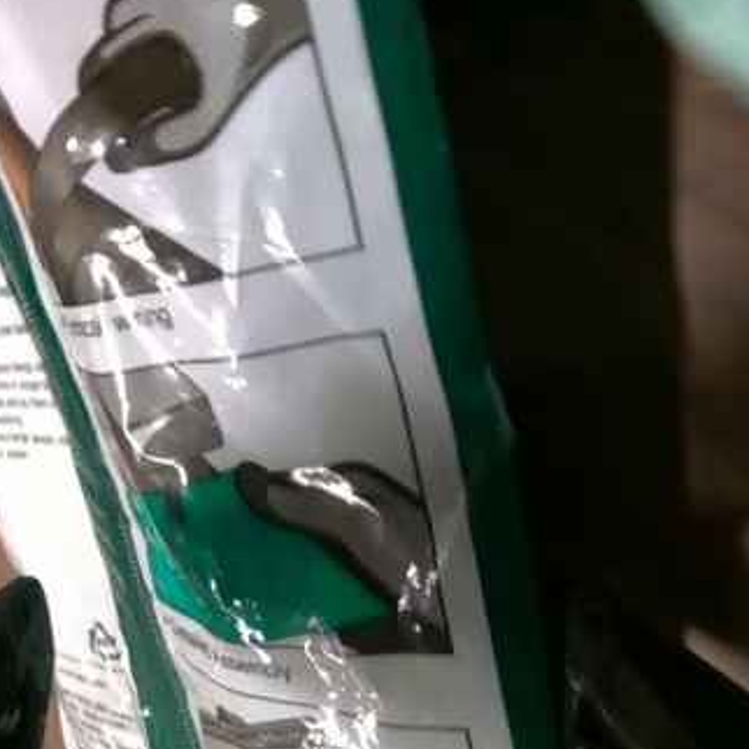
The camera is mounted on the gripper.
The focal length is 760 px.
Prompt: Which way should you move, and how far in each direction, so you point directly at the package at (143,124)?
Response: Left 0.5 in / up 2.4 in.

Prompt: What forward distance along the approach axis separates the fingertips from the package at (143,124)?
Response: About 0.3 in.

